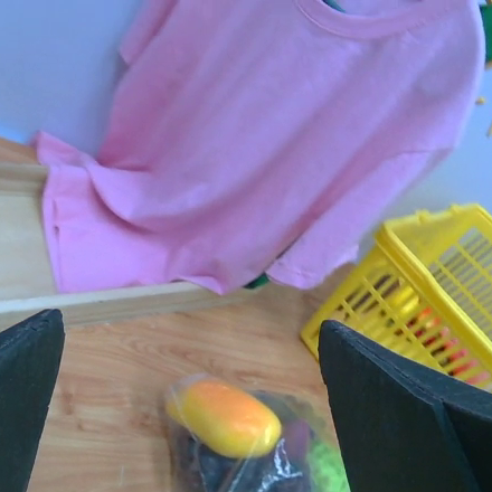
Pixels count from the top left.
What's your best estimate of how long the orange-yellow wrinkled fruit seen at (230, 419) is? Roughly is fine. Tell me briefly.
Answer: Roughly 11 cm.
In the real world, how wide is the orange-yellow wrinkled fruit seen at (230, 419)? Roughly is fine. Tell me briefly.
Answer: 6 cm wide.
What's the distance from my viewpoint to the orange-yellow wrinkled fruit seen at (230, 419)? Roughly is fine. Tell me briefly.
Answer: 42 cm.
